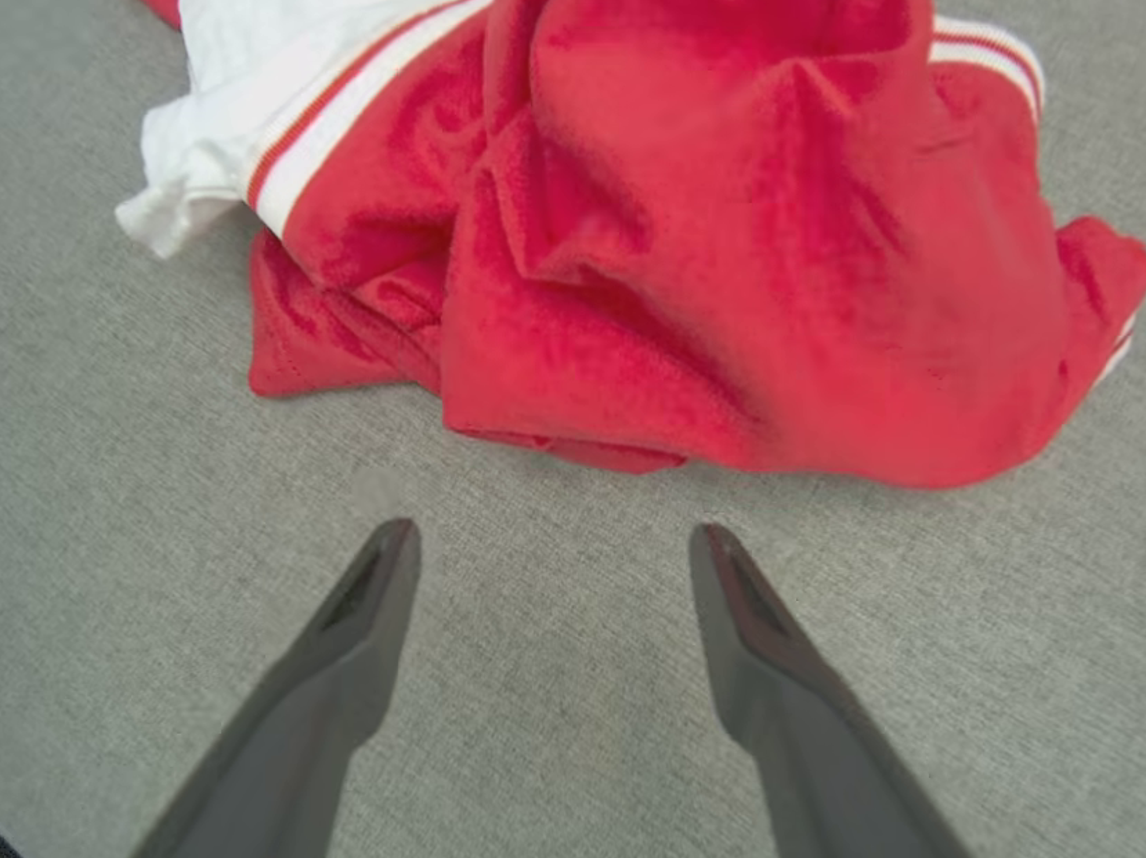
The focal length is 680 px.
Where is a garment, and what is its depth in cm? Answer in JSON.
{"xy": [650, 205], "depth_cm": 11.2}
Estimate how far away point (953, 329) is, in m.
0.125
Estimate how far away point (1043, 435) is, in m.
0.145
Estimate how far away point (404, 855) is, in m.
0.177
